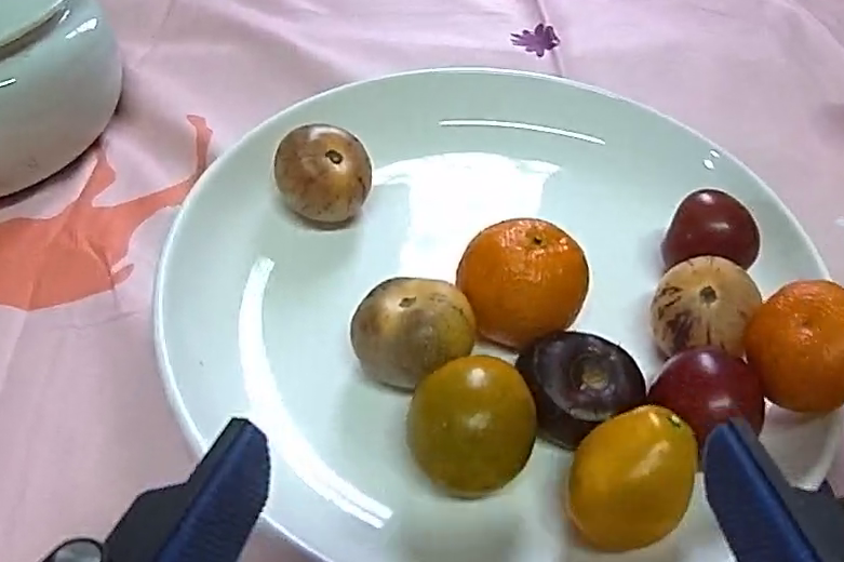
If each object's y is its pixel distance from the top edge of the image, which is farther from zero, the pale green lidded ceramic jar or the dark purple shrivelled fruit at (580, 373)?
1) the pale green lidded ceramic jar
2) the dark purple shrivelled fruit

2

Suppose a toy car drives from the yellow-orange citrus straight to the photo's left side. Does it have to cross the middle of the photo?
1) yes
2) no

1

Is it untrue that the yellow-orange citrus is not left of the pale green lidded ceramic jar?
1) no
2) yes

1

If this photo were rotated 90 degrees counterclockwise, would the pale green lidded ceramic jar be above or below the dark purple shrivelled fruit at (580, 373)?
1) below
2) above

1

